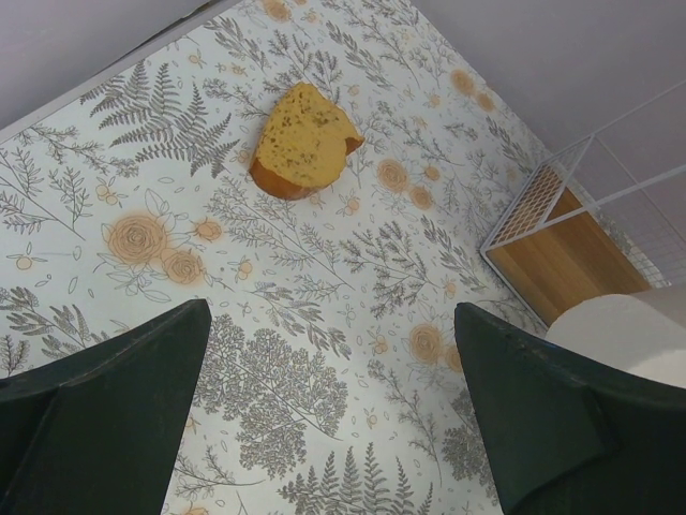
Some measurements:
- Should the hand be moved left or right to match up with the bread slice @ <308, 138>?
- left
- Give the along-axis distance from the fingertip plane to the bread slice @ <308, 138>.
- 26.1 centimetres
